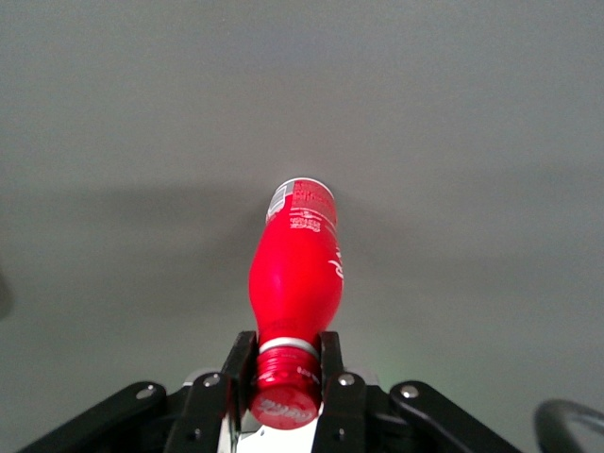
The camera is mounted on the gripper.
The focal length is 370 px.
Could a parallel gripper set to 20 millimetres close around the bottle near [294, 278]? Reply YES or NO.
NO

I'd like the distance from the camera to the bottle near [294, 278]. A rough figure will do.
7 inches

